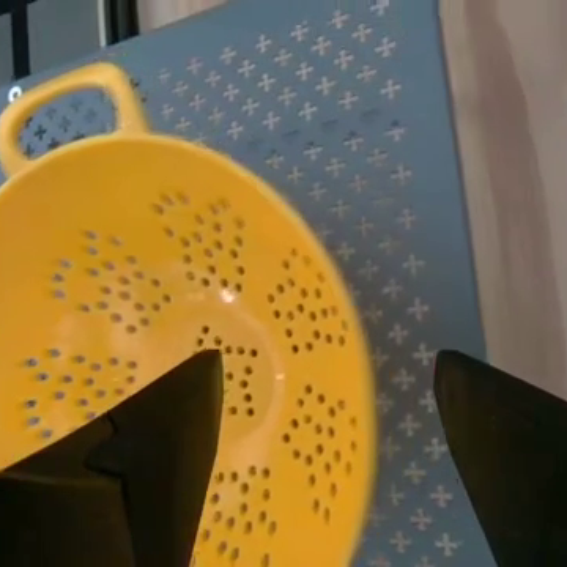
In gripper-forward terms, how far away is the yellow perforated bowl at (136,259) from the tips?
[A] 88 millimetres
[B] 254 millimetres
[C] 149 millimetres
[A] 88 millimetres
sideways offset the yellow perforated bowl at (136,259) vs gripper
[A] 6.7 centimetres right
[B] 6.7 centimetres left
[B] 6.7 centimetres left
